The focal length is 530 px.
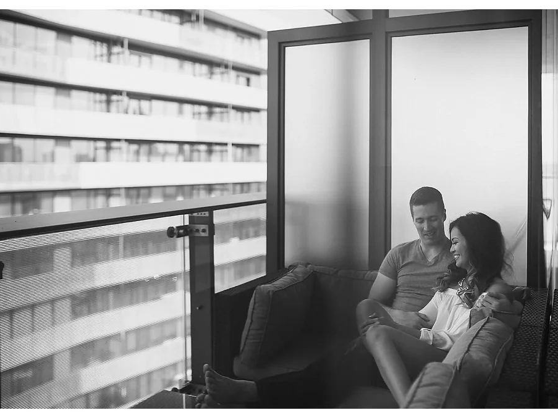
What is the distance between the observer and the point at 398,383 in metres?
1.30

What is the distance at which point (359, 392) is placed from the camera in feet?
4.43

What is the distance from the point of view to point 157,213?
58.0 inches

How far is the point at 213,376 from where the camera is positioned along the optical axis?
146 cm

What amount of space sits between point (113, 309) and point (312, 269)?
0.55m

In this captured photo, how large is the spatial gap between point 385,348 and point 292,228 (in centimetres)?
39

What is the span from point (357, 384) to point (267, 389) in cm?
24

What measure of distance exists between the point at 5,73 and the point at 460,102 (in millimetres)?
1155

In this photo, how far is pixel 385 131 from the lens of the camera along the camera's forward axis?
136 cm

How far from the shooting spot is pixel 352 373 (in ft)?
4.46

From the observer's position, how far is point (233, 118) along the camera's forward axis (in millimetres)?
1471

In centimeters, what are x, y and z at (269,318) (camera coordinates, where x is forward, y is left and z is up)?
(141, 2, -29)

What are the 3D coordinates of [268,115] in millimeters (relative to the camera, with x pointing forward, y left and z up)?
(1447, 28, 253)

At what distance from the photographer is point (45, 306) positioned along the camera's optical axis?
1.37 meters

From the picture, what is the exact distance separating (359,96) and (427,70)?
0.59 feet

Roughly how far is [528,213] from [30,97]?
128cm

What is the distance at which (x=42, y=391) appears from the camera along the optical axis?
4.56ft

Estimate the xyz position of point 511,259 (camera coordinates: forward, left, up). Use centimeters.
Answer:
(130, -57, -12)
